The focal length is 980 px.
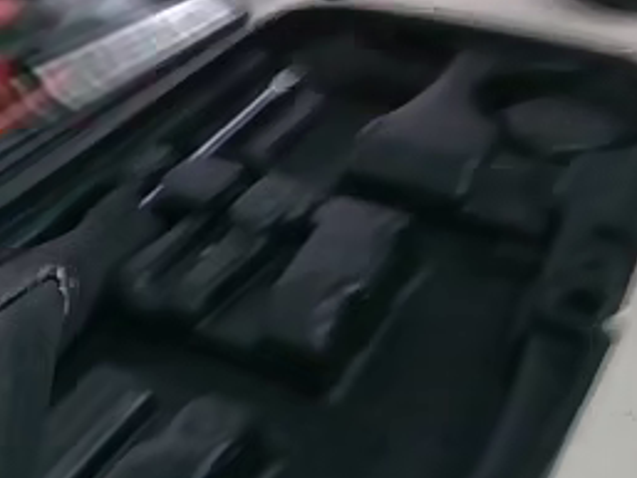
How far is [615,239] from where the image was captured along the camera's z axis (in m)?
0.22

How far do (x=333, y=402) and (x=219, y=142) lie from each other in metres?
0.10

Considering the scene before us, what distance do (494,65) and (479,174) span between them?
56 mm

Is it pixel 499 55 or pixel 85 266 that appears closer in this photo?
pixel 85 266

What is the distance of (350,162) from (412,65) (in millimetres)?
68

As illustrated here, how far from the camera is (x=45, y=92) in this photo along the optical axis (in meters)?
0.28

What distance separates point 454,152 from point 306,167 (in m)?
0.04

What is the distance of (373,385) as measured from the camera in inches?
8.07

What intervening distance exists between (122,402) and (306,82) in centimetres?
14.6

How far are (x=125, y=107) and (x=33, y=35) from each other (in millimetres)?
65

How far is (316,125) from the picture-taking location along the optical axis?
0.29 m

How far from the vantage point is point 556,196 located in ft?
0.82

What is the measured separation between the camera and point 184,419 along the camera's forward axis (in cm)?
18.4

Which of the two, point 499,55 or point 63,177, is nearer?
point 63,177

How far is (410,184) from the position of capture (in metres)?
0.26

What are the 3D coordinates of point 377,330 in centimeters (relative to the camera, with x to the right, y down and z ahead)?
(1.3, 2.1, 22.1)

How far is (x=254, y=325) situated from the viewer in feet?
0.69

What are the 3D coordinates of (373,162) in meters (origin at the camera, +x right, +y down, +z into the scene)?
(0.014, -0.020, 0.262)

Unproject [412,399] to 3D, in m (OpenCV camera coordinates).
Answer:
(0.019, 0.034, 0.201)

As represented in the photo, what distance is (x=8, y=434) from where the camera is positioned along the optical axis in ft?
0.27
